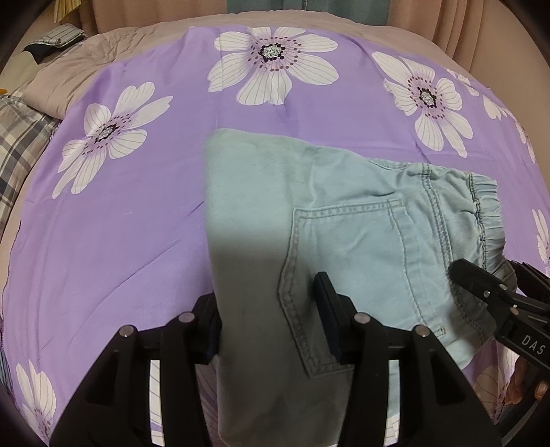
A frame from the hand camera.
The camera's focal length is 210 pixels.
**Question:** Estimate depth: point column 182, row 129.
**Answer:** The depth is 0.218 meters.

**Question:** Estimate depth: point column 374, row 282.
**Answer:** The depth is 0.118 meters.

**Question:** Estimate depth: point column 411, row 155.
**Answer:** The depth is 0.197 meters.

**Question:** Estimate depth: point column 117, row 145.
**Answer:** The depth is 0.213 meters.

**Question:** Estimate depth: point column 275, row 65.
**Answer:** The depth is 0.253 meters.

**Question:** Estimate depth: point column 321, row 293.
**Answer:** The depth is 0.098 meters.

